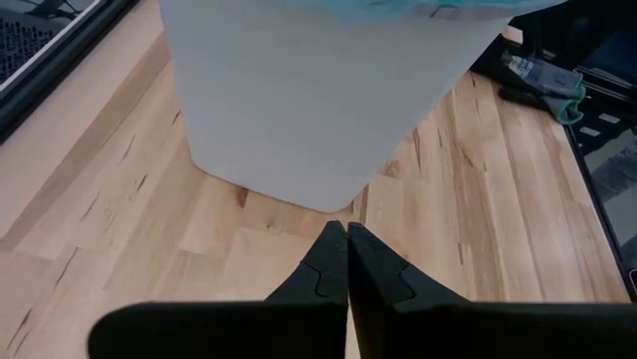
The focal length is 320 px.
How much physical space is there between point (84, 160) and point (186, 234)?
0.126m

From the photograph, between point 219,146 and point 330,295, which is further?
point 219,146

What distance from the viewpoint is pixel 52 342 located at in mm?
232

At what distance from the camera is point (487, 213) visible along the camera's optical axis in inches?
16.42

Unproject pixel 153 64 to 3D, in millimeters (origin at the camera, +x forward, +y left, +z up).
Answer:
(395, 206, 146)

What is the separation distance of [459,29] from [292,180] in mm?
192

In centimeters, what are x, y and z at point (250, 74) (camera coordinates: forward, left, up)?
(21.1, 4.6, 7.1)

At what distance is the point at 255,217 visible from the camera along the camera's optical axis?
1.070ft

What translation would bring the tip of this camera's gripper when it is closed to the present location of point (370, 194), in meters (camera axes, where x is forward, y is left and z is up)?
(0.271, -0.048, 0.005)

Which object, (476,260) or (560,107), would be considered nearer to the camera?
(476,260)

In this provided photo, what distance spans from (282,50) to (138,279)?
219 millimetres

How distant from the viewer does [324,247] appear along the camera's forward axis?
3.32 inches

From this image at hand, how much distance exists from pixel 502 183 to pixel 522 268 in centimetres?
12.5

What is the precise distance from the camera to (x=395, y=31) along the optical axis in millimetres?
168

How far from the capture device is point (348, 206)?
36.4 cm

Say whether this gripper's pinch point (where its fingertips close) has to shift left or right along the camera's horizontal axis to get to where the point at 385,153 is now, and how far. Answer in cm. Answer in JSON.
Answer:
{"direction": "right", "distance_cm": 4.0}

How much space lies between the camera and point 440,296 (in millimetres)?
60

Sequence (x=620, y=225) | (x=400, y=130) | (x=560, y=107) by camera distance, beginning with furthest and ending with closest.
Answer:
(x=560, y=107)
(x=620, y=225)
(x=400, y=130)

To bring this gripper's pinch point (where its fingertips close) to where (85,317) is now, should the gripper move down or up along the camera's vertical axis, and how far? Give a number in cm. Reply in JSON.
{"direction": "down", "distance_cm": 8.4}

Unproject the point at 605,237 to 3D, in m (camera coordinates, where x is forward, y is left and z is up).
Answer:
(0.454, -0.405, -0.078)

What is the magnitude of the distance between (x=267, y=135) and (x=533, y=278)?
35.6cm

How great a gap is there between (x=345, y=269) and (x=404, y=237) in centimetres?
30.7

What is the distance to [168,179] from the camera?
1.057ft

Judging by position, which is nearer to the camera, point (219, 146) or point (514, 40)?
point (219, 146)

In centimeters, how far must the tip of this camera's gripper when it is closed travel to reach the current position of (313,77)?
12.7

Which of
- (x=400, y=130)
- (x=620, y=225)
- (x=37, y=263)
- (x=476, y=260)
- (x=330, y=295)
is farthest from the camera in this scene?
(x=620, y=225)

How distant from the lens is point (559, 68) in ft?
1.968
